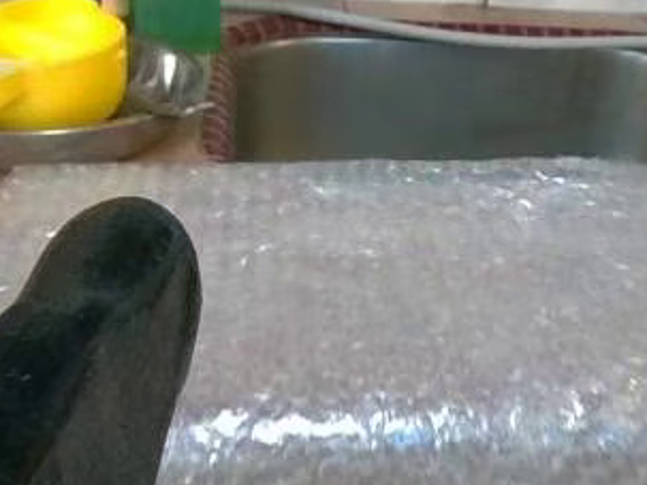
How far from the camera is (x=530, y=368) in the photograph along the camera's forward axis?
0.276m

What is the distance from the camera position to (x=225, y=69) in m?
0.593

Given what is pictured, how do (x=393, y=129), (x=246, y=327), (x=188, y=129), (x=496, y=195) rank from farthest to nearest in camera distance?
(x=393, y=129), (x=188, y=129), (x=496, y=195), (x=246, y=327)

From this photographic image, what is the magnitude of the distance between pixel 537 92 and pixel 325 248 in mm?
453

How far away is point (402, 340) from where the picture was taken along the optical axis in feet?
0.939

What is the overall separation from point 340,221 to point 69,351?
0.280 metres

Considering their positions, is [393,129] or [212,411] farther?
[393,129]

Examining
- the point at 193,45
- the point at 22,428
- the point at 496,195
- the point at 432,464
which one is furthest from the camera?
the point at 193,45

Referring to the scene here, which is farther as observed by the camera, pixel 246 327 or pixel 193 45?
pixel 193 45

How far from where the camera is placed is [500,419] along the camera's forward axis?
26.2cm

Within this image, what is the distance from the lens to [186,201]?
0.367m

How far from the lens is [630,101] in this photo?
28.41 inches

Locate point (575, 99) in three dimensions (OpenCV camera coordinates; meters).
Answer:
(0.220, -0.125, 0.730)

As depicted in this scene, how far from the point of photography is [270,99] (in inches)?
26.80

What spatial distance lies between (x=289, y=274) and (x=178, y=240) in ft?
0.723

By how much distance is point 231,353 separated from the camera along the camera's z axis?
0.923 feet

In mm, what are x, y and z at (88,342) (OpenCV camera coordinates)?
(-20, 8, 74)

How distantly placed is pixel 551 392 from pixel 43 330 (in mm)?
219

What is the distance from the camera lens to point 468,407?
0.866 ft

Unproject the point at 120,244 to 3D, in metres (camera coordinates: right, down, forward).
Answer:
(-0.021, 0.000, 0.092)

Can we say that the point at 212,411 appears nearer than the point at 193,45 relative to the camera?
Yes

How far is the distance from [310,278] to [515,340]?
3.05 inches

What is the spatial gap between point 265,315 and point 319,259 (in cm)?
3.8
